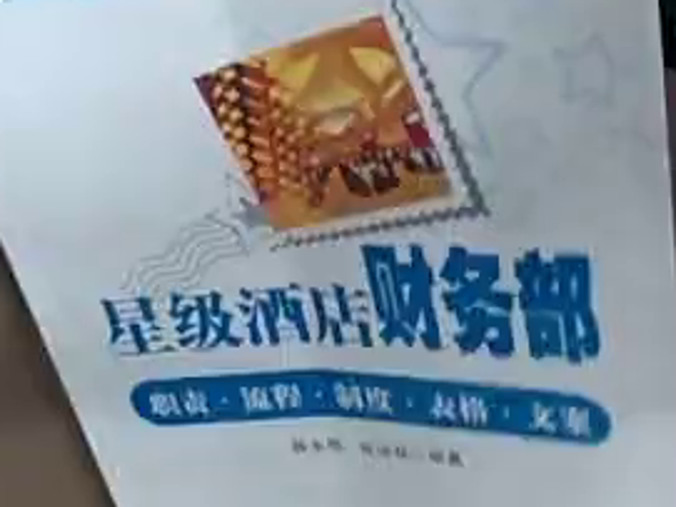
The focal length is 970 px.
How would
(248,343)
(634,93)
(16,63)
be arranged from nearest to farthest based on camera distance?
1. (634,93)
2. (16,63)
3. (248,343)

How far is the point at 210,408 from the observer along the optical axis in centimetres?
27.7

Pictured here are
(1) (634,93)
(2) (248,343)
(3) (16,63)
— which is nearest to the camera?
(1) (634,93)

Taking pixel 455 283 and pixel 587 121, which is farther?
pixel 455 283

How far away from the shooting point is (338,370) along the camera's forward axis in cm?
26.6

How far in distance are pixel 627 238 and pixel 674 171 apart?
128mm

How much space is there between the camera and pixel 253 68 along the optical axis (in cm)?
23.4

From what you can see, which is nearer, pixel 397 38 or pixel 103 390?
pixel 397 38

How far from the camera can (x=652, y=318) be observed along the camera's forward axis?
0.234m

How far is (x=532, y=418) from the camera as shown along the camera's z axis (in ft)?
0.847

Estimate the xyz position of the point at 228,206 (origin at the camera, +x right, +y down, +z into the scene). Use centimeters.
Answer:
(-2.7, -1.2, 25.0)

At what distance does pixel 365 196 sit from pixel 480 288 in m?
0.038

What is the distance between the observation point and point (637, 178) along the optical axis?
0.725 feet

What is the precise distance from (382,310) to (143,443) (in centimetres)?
8.3

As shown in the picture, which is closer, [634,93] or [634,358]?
[634,93]

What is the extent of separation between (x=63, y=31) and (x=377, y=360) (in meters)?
0.112

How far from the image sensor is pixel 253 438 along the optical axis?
280 millimetres

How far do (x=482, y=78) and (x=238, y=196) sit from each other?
69 mm

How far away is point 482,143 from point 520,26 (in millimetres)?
30

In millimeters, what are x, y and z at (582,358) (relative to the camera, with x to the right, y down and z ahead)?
(64, 27, 246)

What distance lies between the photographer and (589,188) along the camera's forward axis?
22.6cm

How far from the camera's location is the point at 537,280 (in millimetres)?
241

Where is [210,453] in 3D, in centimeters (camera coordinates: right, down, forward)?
(-3.5, 5.7, 28.4)
